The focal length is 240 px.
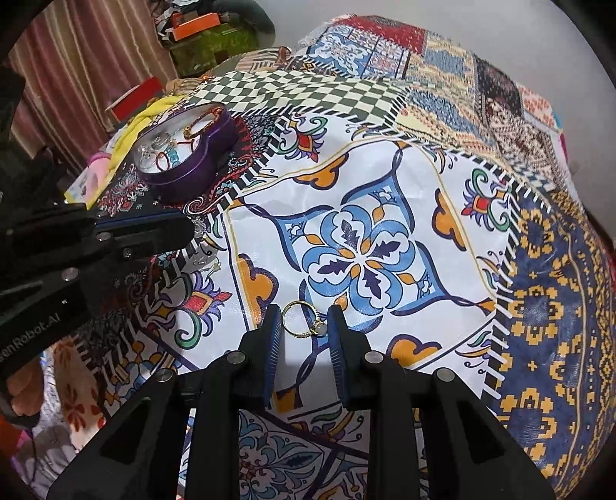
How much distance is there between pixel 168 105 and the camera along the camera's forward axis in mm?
342

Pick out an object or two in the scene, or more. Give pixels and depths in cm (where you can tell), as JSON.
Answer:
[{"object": "gold ring", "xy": [304, 319]}, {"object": "bed", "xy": [442, 127], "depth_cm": 16.3}]

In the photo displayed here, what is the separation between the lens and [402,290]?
12.6 cm

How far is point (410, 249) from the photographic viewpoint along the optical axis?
0.135 m

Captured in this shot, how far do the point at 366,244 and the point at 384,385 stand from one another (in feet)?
0.300

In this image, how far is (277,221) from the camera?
0.491 feet

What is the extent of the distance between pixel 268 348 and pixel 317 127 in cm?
15.5

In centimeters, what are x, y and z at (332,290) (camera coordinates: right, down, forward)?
(1.7, 2.0, 12.8)

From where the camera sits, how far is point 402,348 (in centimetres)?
10.9

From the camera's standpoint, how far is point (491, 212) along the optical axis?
0.125 m

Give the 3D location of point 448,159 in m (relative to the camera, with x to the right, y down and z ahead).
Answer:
(0.104, -0.067, 0.134)

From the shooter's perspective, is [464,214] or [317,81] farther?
[317,81]

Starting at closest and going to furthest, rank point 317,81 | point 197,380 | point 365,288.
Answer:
point 197,380 → point 365,288 → point 317,81

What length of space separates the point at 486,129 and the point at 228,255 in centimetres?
40.0

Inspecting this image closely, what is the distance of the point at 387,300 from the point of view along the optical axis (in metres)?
0.124

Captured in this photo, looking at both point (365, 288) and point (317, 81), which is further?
point (317, 81)

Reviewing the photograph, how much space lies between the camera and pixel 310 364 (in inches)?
4.25

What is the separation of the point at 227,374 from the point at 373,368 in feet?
0.162
